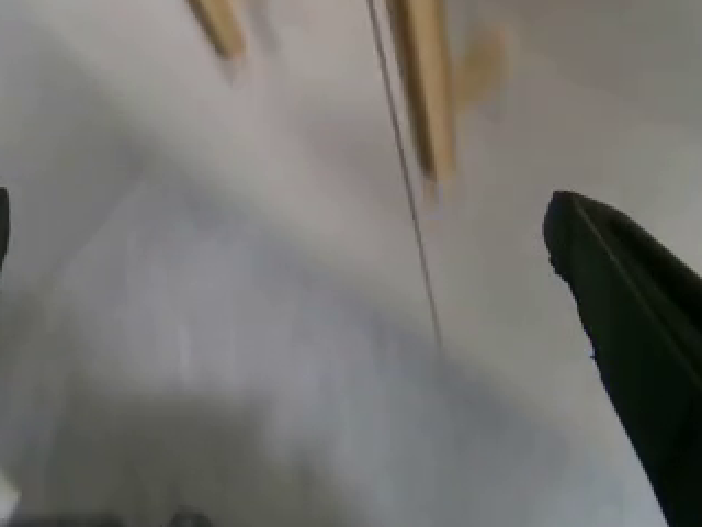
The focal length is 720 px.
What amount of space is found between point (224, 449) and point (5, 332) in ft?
1.026

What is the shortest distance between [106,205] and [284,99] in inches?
19.85

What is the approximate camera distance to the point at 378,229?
441mm

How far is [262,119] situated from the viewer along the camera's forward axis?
0.392 m

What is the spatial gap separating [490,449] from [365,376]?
0.129 meters

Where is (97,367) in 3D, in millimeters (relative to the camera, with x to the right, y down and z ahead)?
(-285, 119, 776)

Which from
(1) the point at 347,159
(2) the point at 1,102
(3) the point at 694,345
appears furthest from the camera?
(2) the point at 1,102

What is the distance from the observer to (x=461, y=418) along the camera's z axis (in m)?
0.685

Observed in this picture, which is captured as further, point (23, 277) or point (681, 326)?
point (23, 277)

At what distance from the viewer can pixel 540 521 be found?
64.8cm

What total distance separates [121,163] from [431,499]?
1.519 feet

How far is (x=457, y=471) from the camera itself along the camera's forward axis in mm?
672

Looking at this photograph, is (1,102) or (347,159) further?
(1,102)

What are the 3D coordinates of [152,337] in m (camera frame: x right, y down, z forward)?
(-0.221, 0.082, 0.773)

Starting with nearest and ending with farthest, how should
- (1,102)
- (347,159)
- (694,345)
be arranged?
(694,345)
(347,159)
(1,102)

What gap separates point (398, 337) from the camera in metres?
0.722

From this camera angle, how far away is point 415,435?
0.688 metres

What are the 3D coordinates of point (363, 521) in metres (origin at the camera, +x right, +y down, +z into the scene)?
(0.008, 0.236, 0.676)

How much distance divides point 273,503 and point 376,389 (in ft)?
0.487

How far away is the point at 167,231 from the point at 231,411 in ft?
0.725

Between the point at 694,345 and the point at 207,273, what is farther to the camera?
the point at 207,273

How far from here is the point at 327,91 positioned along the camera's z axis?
296 mm

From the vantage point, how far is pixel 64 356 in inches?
31.04
